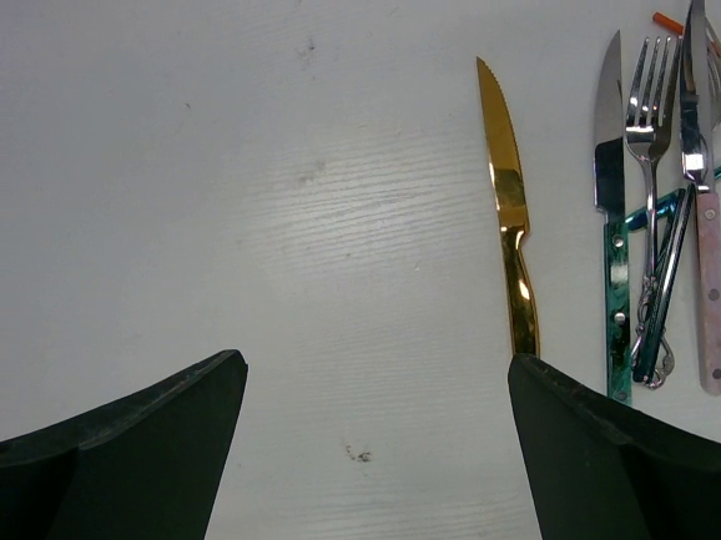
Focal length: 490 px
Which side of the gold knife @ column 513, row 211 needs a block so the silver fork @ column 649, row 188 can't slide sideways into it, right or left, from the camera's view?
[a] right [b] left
a
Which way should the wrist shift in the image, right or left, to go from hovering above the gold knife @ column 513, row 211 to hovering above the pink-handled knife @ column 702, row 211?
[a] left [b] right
b
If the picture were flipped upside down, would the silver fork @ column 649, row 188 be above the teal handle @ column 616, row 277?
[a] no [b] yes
a
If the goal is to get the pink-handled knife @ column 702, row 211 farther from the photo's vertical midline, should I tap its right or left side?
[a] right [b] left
b
